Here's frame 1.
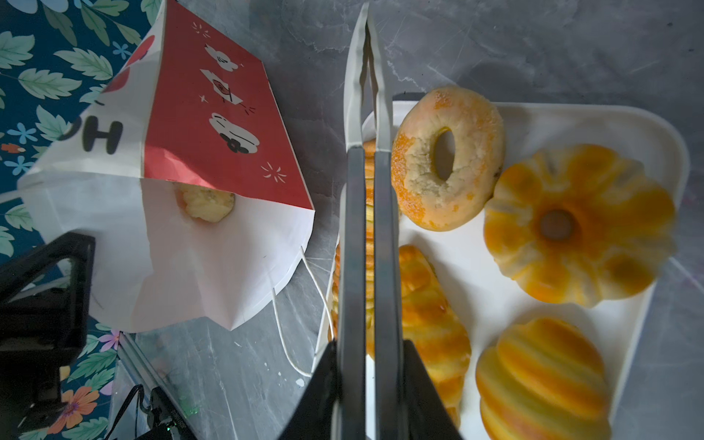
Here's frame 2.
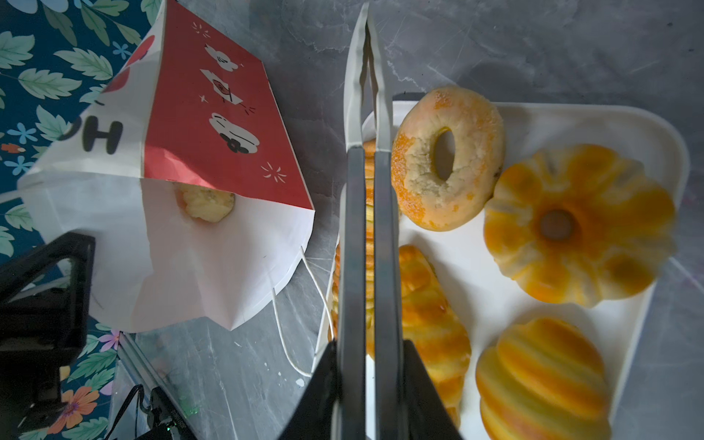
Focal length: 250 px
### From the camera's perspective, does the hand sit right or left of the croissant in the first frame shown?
left

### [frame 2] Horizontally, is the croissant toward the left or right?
right

